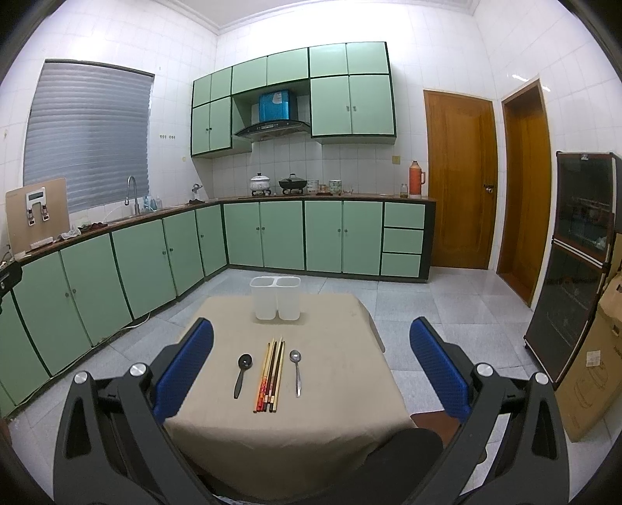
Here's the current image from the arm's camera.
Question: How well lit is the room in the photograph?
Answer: The room is brightly and fairly evenly lit.

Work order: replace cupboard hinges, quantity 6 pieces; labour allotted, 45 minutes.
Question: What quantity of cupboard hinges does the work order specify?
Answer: 6 pieces

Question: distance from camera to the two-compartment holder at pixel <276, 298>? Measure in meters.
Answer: The z-distance from the camera to the two-compartment holder at pixel <276, 298> is 0.7 meters.

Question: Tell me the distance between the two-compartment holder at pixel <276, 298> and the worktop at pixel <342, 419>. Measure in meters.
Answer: The worktop at pixel <342, 419> lies at a distance from the two-compartment holder at pixel <276, 298> of about 0.4 meters.

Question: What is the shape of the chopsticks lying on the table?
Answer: The chopsticks are long, thin and straight.

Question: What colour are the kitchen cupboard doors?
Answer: Light green

